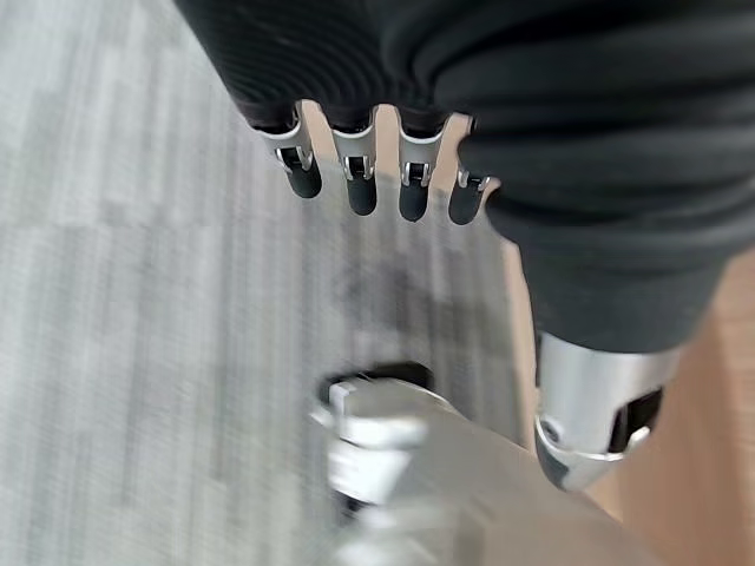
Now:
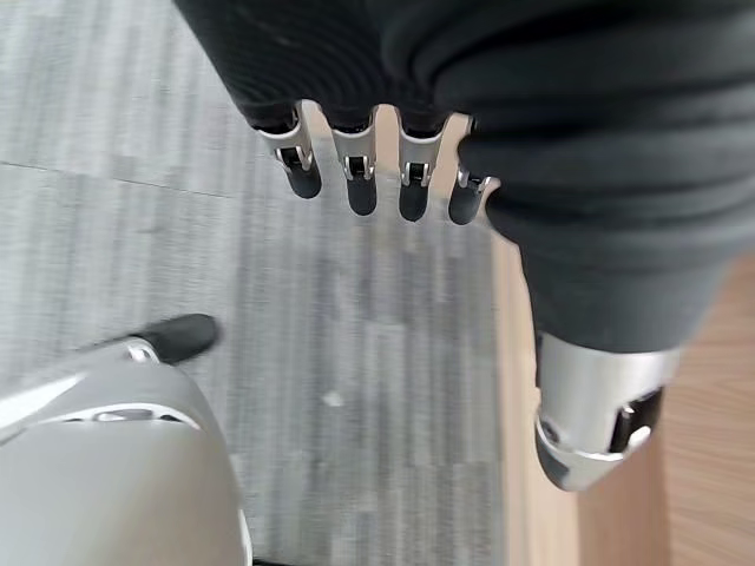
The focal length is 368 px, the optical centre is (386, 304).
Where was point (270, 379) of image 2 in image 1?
[257, 403]
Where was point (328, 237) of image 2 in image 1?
[310, 251]
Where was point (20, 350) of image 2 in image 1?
[25, 392]
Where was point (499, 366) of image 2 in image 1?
[519, 371]
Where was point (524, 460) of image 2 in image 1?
hidden
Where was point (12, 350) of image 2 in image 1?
[18, 392]
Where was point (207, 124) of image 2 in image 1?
[185, 160]
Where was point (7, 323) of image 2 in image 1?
[14, 367]
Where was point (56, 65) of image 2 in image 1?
[51, 131]
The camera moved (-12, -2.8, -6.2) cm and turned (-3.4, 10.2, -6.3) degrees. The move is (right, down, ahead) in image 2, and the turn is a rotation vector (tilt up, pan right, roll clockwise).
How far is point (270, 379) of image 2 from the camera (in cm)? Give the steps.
Same point in image 1: (257, 403)
Lens distortion: small
Without the rotation = (257, 403) rotated by (3.4, -10.2, 6.3) degrees = (170, 368)
Shift in x = 170 − 270 = -100 px
Pixels from centre = 170 − 386 = -216 px
Depth = (focal length × move right − pixels from centre × move ahead) / shift = (368 × (-12) − (-216) × (-6.2)) / (-100) = (-4416 − 1339.2) / (-100) = -5755.2 / (-100) = 57.6 cm
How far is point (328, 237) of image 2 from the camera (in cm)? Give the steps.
Same point in image 1: (310, 251)
Lens distortion: small
Without the rotation = (310, 251) rotated by (3.4, -10.2, 6.3) degrees = (245, 213)
Shift in x = 245 − 328 = -83 px
Pixels from centre = 245 − 386 = -141 px
Depth = (focal length × move right − pixels from centre × move ahead) / shift = (368 × (-12) − (-141) × (-6.2)) / (-83) = (-4416 − 874.2) / (-83) = -5290.2 / (-83) = 63.7 cm
